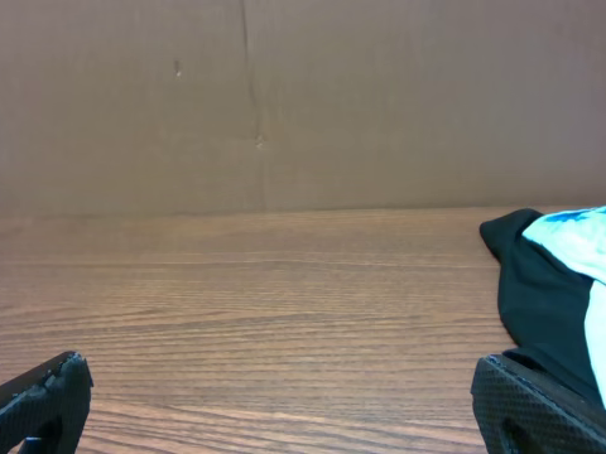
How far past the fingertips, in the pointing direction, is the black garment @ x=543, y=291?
Approximately 10.0 in.

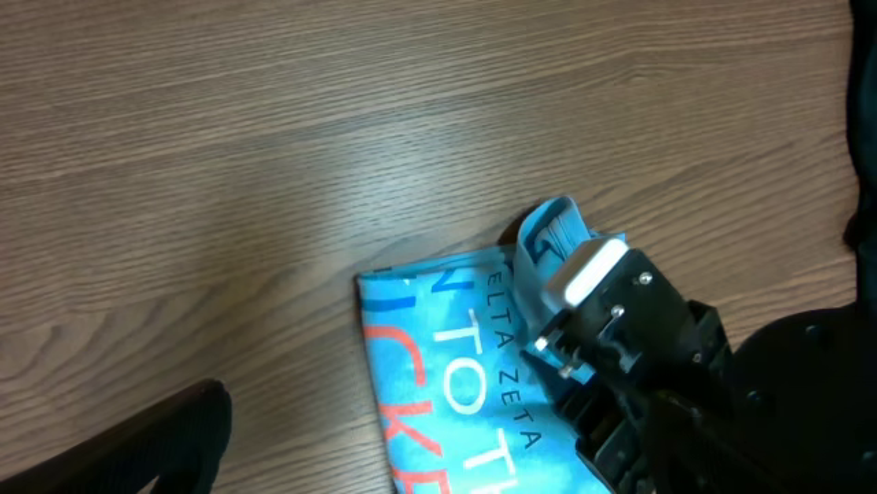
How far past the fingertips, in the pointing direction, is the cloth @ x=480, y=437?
Approximately 5.9 in.

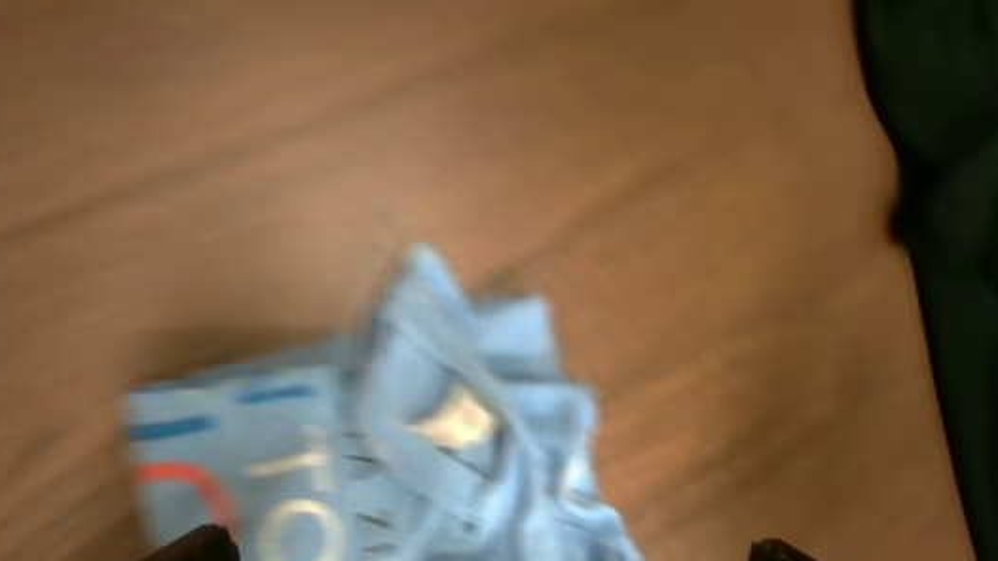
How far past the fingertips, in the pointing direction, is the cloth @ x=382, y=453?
Approximately 7.4 in.

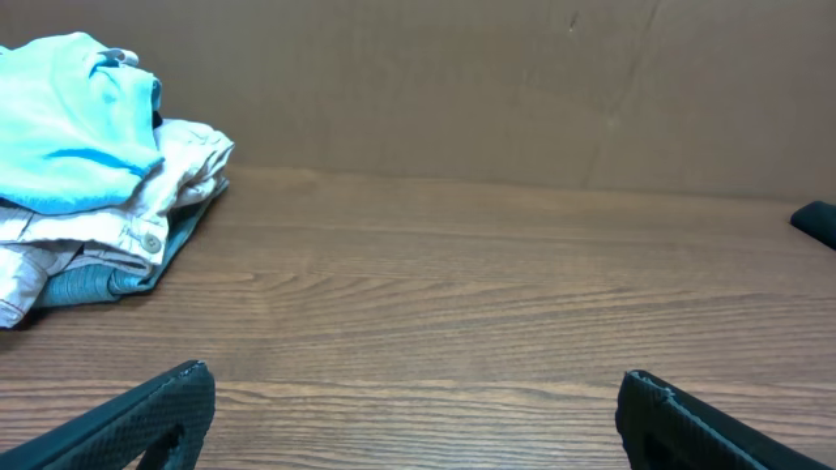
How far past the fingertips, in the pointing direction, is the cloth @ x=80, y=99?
Approximately 10.3 in.

